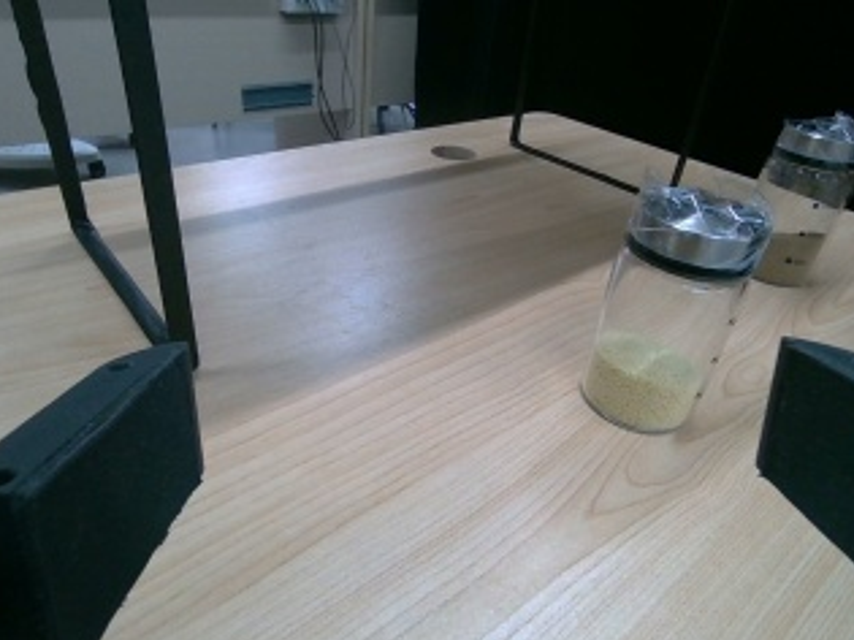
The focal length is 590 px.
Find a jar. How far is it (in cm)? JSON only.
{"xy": [687, 258], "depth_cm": 28.0}
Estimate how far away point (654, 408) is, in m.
0.323
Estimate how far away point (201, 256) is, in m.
0.464
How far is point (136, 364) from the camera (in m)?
0.081
